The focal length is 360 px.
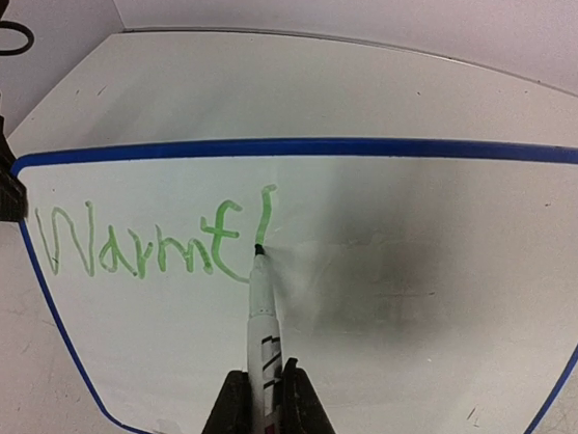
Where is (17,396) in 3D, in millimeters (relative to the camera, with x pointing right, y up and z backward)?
(-269, -185, -256)

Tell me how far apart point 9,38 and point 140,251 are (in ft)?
2.118

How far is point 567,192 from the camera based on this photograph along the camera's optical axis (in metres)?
0.108

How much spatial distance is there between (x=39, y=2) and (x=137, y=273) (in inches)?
27.40

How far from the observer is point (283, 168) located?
0.121 m

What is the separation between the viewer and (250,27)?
0.601 meters

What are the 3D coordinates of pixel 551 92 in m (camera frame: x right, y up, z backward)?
(0.387, 0.175, -0.406)

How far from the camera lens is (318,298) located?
142mm

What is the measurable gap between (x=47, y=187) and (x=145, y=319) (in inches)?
3.19

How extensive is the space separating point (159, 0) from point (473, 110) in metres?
0.627

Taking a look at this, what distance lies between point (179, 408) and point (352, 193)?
0.176 meters

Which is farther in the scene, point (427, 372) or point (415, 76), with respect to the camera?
point (415, 76)

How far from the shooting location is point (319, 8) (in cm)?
52.0

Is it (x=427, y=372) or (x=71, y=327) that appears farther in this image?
(x=71, y=327)

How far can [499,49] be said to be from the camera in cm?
44.1

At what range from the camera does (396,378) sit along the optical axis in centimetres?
15.7

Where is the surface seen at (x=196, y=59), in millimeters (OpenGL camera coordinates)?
(-149, 258, -533)

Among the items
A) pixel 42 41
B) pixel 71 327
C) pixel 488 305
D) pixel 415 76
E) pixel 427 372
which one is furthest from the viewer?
pixel 42 41

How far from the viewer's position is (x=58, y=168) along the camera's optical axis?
135mm

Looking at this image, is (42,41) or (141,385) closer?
(141,385)

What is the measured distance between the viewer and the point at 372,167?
11.6 centimetres

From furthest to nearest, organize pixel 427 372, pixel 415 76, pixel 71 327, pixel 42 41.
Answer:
1. pixel 42 41
2. pixel 415 76
3. pixel 71 327
4. pixel 427 372
